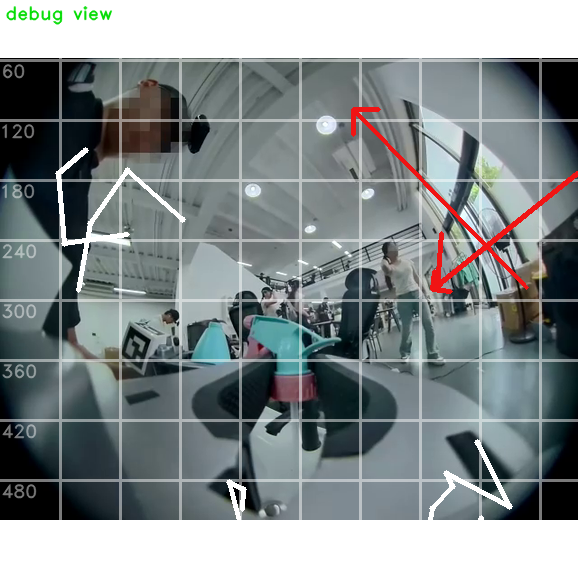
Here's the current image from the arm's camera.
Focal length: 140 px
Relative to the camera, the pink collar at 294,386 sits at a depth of 0.09 meters.
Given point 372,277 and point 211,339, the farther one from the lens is point 372,277.
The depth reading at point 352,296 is 0.82 meters.
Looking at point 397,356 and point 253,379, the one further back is point 397,356.
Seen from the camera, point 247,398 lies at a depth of 0.07 meters.
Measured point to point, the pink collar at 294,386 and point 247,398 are 0.04 meters apart.
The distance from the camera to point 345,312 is 0.83 meters.
